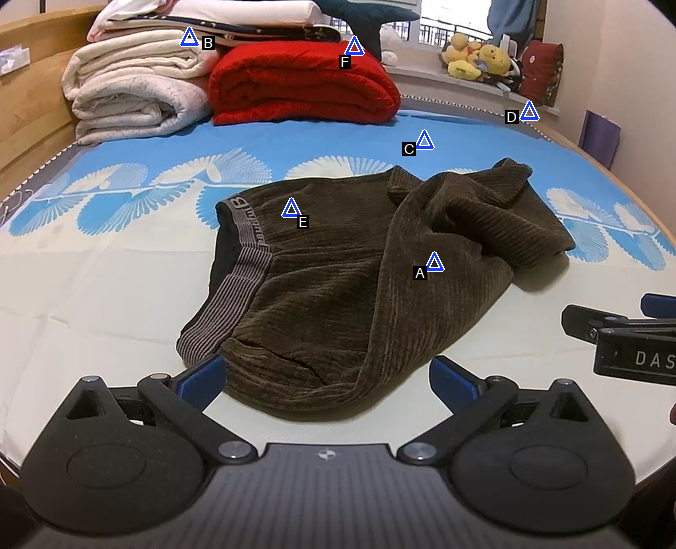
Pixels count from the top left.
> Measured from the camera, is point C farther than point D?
no
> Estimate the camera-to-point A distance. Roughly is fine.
From the lens, point A is about 37 centimetres away.
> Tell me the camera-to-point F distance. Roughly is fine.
The depth of point F is 83 centimetres.
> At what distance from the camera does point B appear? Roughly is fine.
Point B sits 70 centimetres from the camera.
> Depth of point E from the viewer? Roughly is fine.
In camera coordinates, point E has a depth of 48 centimetres.
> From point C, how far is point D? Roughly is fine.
distance from point C to point D is roughly 96 centimetres
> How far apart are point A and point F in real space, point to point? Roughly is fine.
Point A and point F are 90 centimetres apart.
